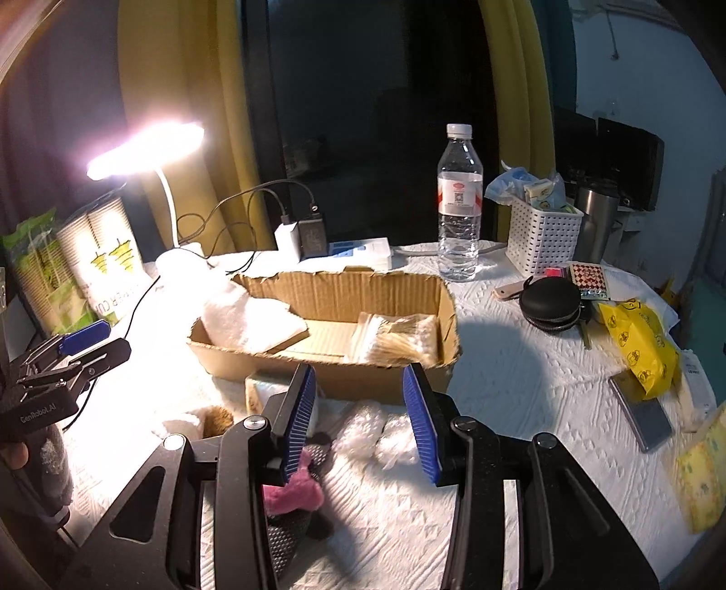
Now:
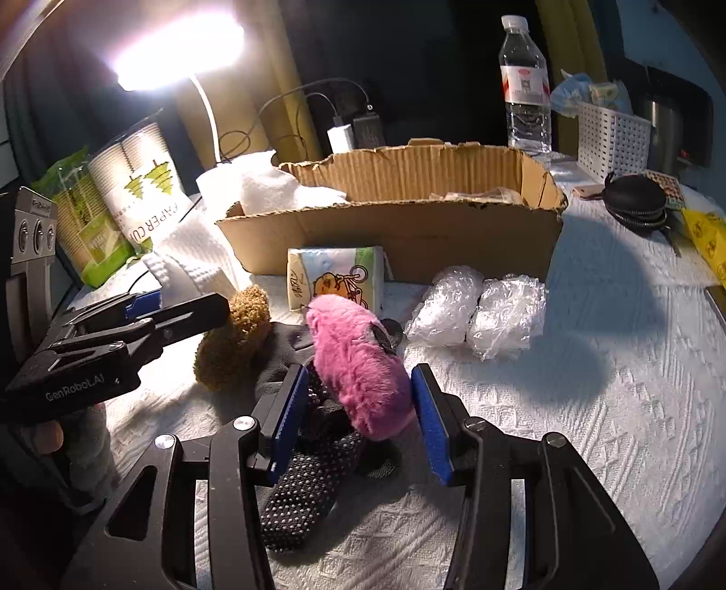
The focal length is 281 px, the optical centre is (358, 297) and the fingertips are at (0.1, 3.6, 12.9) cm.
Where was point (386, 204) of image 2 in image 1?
[318, 358]
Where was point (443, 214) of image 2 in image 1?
[359, 371]
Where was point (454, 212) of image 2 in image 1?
[368, 371]
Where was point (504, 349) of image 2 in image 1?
[399, 463]
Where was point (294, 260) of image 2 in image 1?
[251, 389]
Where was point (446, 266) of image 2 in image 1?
[363, 398]
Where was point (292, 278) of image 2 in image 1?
[250, 400]
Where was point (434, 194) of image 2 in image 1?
[363, 313]
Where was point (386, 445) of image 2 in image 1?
[321, 521]
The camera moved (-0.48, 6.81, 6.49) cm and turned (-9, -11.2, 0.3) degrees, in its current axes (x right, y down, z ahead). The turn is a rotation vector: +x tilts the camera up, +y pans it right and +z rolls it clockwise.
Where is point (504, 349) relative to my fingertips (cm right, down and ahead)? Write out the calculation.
Match in image 1: (399, 463)
Lens distortion: too large to triangulate
Depth by eye: about 12.2 cm
Right of the camera: about 7.1 cm
Down from the camera: about 2.6 cm
From the fingertips = (right, down, depth) - fingertips = (7.1, 2.6, 12.2) - (0.1, 3.6, 12.9) = (7.0, -1.0, -0.7) cm
Between the fingers? no
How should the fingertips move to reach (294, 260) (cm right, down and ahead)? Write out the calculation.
Match in image 1: (251, 389)
Lens distortion: too large to triangulate
Depth by eye: about 18.2 cm
Right of the camera: about -4.3 cm
Down from the camera: about -2.4 cm
From the fingertips = (right, down, depth) - fingertips = (-4.3, -2.4, 18.2) - (0.1, 3.6, 12.9) = (-4.4, -6.0, 5.3) cm
Between the fingers? no
